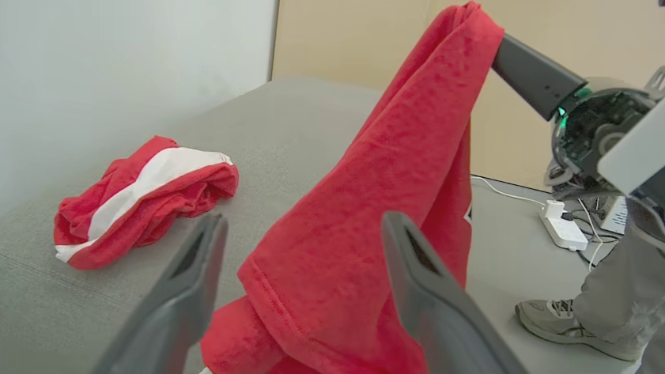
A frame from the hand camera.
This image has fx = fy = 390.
which is nearer, the surface at [52, 355] or the surface at [552, 358]
Use a full sentence.
Of the surface at [52, 355] and the surface at [552, 358], the shallower in depth is the surface at [52, 355].
Quick one: depth of the surface at [195, 276]? [inches] Use a full sentence.
The camera sees the surface at [195, 276] at a depth of 3.3in.
In this picture, how far from the camera is the surface at [334, 197]? [inches] Use a full sentence.
From the viewpoint of this photo, the surface at [334, 197] is 8.5in away.
I want to know how far the surface at [16, 153] is from the camera. [inches] Use a full sentence.
From where the picture was taken, the surface at [16, 153] is about 25.7in away.
Determine the additional camera distance of the surface at [267, 121] over the surface at [446, 294]. [inches] Use a full sentence.
Behind the surface at [446, 294], at a greater camera distance, sits the surface at [267, 121], by 26.5in.
For the log: distance between the surface at [552, 358] and the surface at [334, 197]? [inches] Use a full sentence.
The surface at [552, 358] and the surface at [334, 197] sit about 34.4in from each other.
What's the as-the-crow-flies distance from the surface at [446, 294] to the surface at [195, 276]? [inches] Use a full sentence.
The segment joining the surface at [446, 294] and the surface at [195, 276] has a length of 2.1in.
